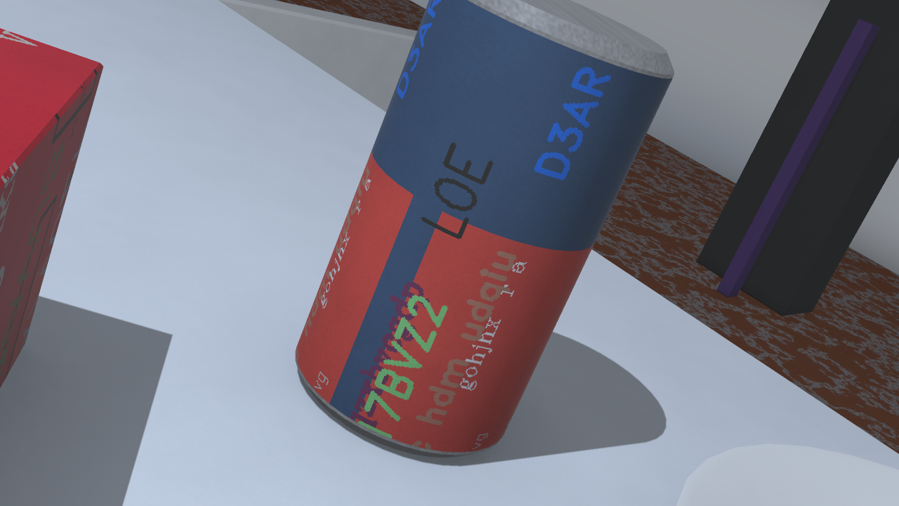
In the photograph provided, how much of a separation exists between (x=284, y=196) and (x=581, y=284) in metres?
0.138

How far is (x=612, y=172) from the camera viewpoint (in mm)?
269

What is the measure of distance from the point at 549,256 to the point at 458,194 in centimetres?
2.9

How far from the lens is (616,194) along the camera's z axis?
28.1 centimetres

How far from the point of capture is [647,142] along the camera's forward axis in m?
5.027

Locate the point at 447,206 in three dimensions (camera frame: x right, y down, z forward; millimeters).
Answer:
(-1, -12, 263)

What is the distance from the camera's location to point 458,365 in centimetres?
27.7

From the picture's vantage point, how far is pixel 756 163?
327.7cm

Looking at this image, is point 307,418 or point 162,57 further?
point 162,57

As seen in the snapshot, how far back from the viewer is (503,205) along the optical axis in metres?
0.261

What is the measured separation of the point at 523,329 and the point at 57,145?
4.96 inches

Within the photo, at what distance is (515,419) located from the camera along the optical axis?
1.093ft

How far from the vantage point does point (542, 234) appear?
266 millimetres

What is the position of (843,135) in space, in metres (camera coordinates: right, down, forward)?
(1.144, -0.341, 3.102)

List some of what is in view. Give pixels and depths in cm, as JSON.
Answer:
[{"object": "can", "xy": [476, 218], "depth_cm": 26.2}]

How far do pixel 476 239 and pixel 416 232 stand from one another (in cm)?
1.5

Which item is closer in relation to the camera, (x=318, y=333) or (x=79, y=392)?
(x=79, y=392)

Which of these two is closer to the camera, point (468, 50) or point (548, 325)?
point (468, 50)
